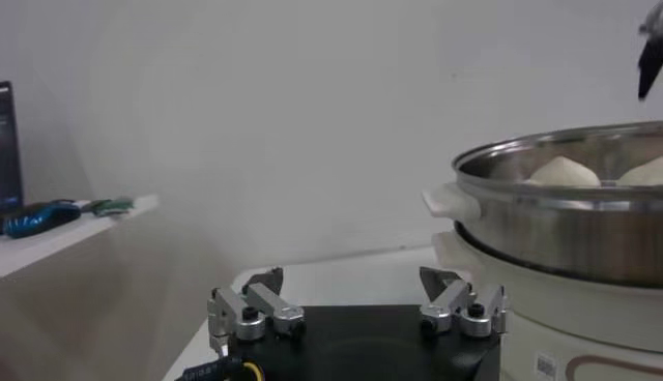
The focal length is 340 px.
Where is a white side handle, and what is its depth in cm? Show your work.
Position in the image: (452, 204)
Endpoints: (426, 202), (479, 202)
Size in the image = 479 − 426 = 53 px
Actual size ≈ 5.2 cm
Distance = focal length × actual size ÷ size in the image = 340 × 5.2 ÷ 53 = 33.4 cm
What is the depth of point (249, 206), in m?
0.72
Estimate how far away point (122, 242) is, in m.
0.77
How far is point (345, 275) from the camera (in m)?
0.64
